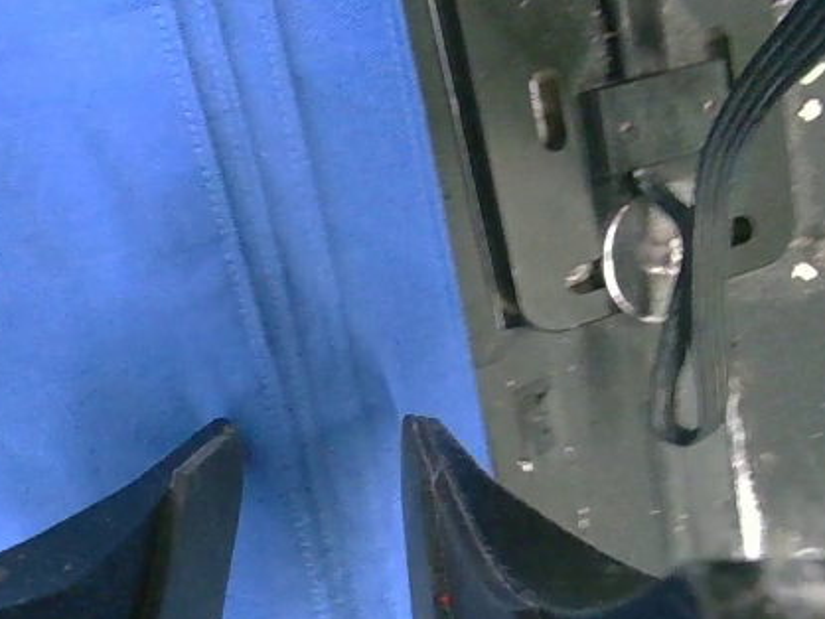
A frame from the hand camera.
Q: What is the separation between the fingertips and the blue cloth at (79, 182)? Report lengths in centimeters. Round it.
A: 6
